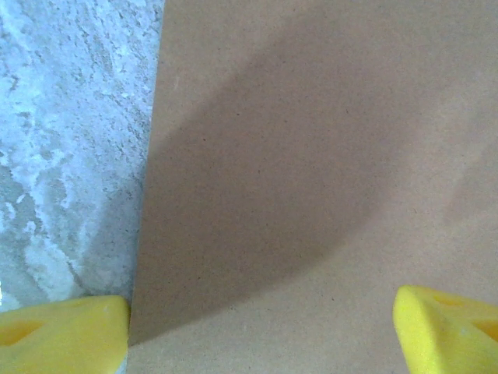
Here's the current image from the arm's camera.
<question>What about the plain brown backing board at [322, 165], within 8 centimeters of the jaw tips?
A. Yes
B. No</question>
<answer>A</answer>
